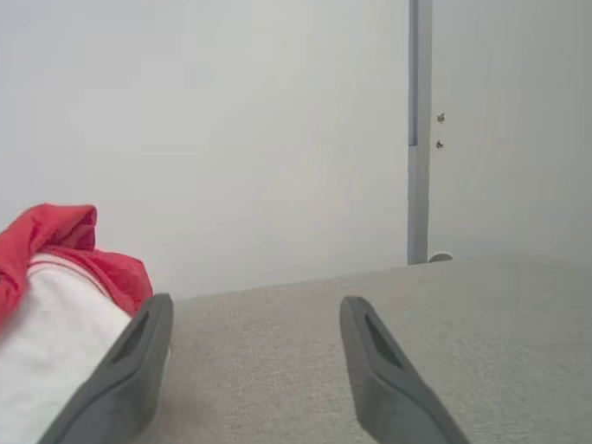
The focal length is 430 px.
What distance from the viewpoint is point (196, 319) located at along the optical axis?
400mm

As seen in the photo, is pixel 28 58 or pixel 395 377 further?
pixel 28 58

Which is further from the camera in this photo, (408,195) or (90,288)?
(408,195)

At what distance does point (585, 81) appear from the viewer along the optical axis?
662mm

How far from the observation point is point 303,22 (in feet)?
1.76

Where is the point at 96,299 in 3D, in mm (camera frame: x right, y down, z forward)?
(-113, 44, 231)

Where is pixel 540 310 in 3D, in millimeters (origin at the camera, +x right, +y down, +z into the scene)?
(206, 75, 380)

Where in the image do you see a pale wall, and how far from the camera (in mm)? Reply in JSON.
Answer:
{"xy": [131, 54], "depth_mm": 511}

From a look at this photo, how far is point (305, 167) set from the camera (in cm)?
59.4

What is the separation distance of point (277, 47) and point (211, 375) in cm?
40.4

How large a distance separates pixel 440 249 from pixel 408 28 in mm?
337

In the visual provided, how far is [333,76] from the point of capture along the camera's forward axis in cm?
56.4

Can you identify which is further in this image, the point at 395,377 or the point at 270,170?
the point at 270,170

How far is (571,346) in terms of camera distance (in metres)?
0.33

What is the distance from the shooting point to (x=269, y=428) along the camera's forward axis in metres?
0.27

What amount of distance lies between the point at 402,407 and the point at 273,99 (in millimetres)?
521

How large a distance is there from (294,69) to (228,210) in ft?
0.67

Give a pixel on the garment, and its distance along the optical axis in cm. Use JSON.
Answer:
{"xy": [17, 339], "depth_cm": 20.4}

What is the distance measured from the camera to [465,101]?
2.113ft
